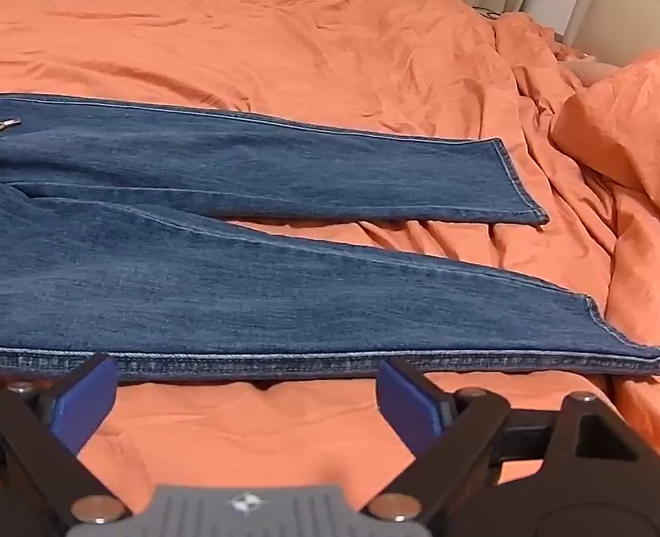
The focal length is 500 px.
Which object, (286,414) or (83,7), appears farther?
(83,7)

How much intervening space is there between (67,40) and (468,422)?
0.846 metres

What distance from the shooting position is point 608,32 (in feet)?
4.839

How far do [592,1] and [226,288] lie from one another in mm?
1880

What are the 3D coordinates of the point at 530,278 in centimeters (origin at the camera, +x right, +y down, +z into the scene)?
(20.5, 1.1, 48.4)

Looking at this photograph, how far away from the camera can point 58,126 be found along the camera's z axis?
0.516m

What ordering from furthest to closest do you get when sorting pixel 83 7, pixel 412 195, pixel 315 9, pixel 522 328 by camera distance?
pixel 315 9 > pixel 83 7 > pixel 412 195 > pixel 522 328

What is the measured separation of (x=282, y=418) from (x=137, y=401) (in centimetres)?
7.5

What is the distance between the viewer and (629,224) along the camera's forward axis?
0.612 meters

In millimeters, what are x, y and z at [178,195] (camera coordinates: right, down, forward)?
(-143, -70, 462)

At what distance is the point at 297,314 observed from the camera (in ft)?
1.193

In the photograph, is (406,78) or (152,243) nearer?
(152,243)

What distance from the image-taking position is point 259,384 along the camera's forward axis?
27.3 cm

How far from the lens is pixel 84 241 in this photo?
38.8 centimetres

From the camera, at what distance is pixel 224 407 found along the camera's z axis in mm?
246

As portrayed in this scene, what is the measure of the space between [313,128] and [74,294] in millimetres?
402

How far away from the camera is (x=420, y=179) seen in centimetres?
59.6

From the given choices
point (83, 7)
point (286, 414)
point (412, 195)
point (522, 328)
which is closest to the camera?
point (286, 414)

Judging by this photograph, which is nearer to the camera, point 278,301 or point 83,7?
point 278,301

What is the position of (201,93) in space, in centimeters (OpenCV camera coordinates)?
(-16.9, -23.8, 63.9)

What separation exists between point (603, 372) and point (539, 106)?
2.320ft

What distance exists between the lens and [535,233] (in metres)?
0.582

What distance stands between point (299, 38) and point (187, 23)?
0.225m
